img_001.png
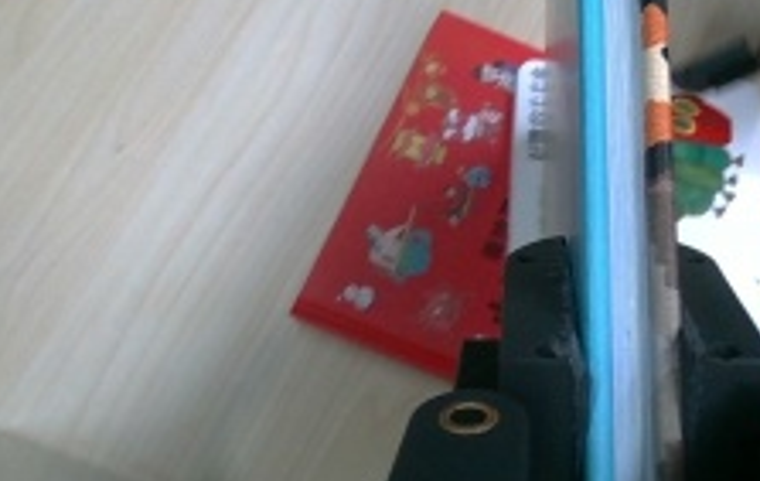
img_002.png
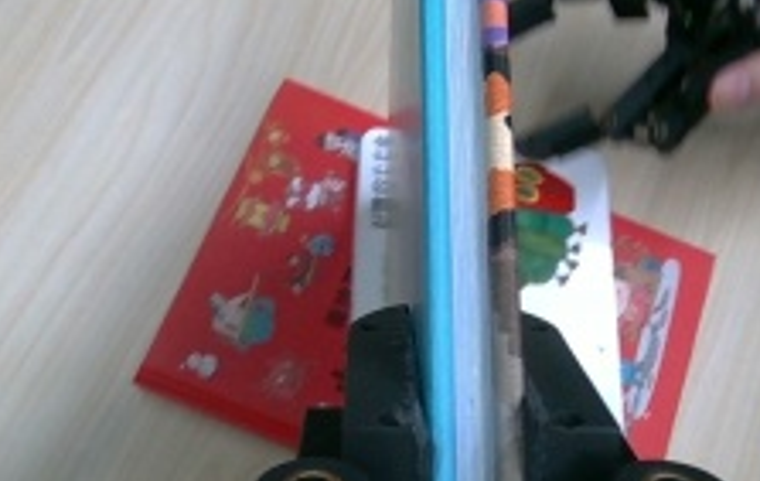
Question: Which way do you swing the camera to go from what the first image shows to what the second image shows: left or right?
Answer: right

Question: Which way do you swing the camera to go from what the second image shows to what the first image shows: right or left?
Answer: left

